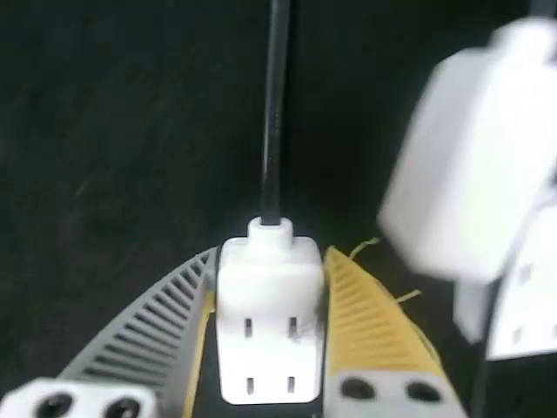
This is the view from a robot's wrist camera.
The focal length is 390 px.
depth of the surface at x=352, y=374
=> 7.6 cm
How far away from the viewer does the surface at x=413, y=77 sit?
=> 10.1 cm
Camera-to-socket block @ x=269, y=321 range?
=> 11.1 cm
